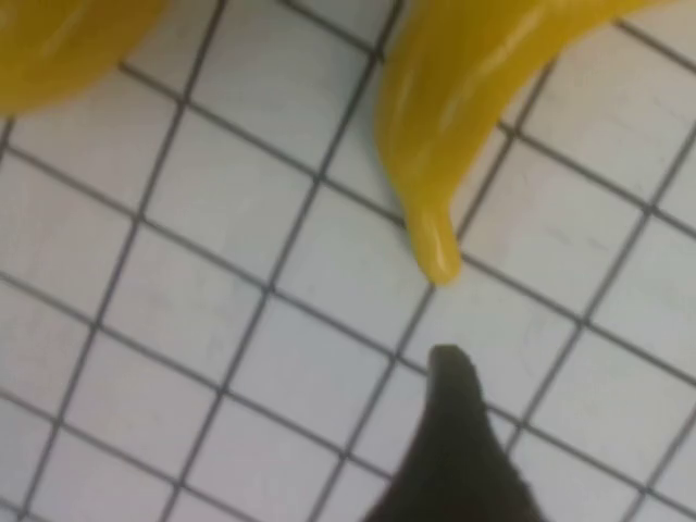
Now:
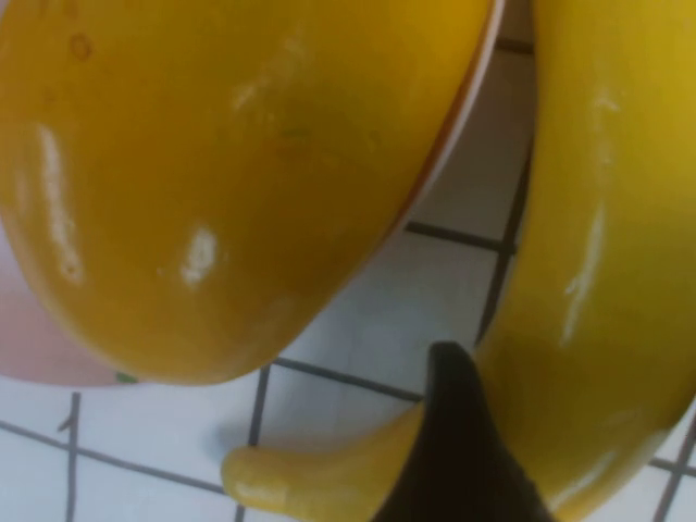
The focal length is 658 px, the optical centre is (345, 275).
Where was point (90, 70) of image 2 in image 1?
out of view
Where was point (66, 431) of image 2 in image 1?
out of view
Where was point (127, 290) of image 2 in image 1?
out of view
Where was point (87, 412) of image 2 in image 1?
out of view
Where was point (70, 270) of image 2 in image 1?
out of view
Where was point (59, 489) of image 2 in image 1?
out of view
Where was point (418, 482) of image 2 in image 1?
on the gripper
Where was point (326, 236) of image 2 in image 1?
out of view
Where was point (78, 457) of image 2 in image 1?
out of view
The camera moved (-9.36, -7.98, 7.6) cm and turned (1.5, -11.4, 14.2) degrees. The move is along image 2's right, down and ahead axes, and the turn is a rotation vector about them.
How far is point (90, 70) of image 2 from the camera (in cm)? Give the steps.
In image 1: out of view, so can't triangulate
Estimated depth ≈ 7.7 cm
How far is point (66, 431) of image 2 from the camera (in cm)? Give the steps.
In image 1: out of view, so can't triangulate
Estimated depth ≈ 18.6 cm
